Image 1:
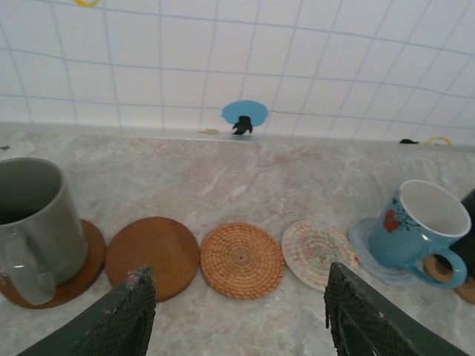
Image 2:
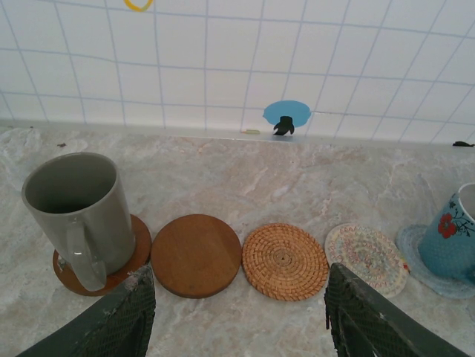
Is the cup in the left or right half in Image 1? left
